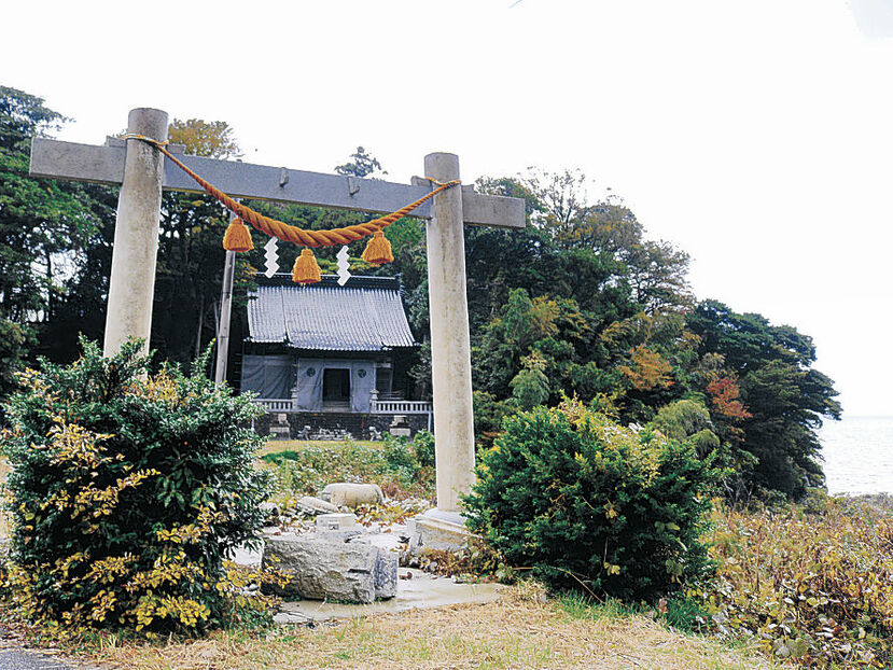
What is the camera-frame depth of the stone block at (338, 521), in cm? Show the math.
Edges: (315, 521), (355, 521)
Actual span across the view ≈ 36.0 cm
Apparent span = 355 − 315 = 40 px
Focal length ≈ 680 px
Distance = focal length × actual span ÷ apparent span = 680 × 36.0 ÷ 40 = 612.0 cm
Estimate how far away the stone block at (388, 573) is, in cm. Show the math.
Edges: (384, 548), (383, 599)
Actual span across the view ≈ 30.7 cm
Apparent span = √((384 − 383)² + (599 − 548)²) = 51 px
Distance = focal length × actual span ÷ apparent span = 680 × 30.7 ÷ 51 = 409.3 cm
